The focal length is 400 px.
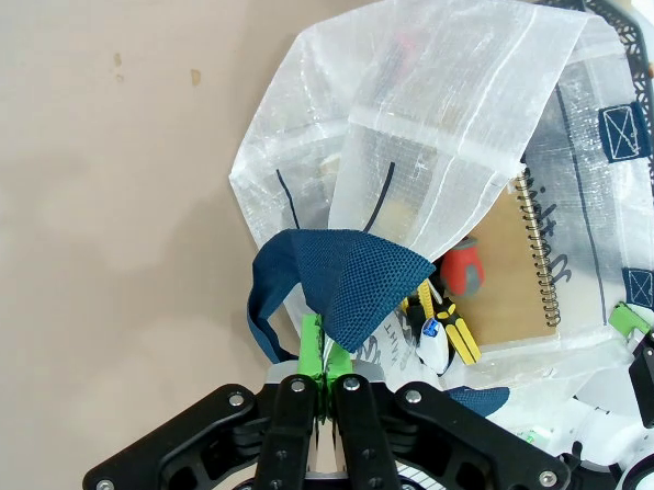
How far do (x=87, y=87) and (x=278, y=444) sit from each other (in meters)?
0.257

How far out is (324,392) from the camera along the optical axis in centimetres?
12.0

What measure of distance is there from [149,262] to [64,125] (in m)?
0.114

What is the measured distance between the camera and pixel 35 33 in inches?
7.72

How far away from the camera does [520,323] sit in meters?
0.308

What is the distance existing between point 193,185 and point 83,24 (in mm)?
149

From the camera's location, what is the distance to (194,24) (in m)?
0.250

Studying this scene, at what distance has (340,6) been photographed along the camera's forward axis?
0.300m

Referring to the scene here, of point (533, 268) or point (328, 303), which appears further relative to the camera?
point (533, 268)

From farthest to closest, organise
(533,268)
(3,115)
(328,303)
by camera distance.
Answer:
(533,268) > (3,115) > (328,303)

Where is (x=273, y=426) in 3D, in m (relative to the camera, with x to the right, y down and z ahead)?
(-0.013, 0.045, 0.091)

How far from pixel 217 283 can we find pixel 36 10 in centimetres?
25.2

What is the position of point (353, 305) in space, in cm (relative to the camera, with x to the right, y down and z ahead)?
(0.9, 2.1, 13.4)

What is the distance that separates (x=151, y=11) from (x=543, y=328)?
0.399m

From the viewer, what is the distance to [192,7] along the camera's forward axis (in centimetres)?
24.7

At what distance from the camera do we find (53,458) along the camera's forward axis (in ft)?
0.748

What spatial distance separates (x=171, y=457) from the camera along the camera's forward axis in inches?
3.22

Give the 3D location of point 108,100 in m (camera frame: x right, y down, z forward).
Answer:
(-0.149, -0.099, 0.231)

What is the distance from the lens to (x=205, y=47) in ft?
0.842

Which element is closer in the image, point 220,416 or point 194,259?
point 220,416

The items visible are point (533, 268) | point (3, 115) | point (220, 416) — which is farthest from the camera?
point (533, 268)

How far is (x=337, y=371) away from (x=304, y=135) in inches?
8.55
